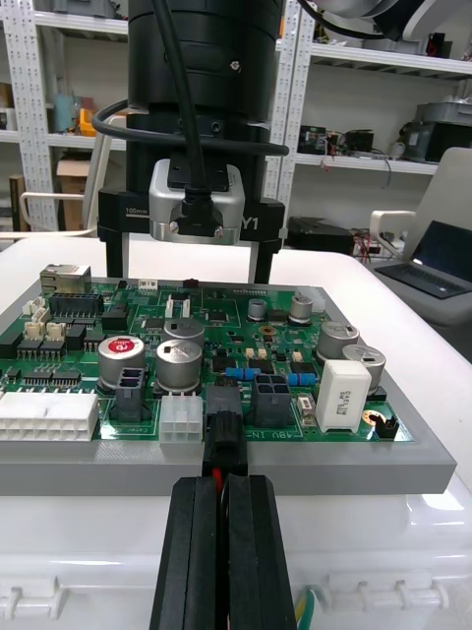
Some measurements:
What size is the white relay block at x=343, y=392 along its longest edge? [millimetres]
Approximately 24 mm
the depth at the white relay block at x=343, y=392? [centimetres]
Approximately 13.1 cm
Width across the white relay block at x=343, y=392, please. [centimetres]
Approximately 1.6 cm
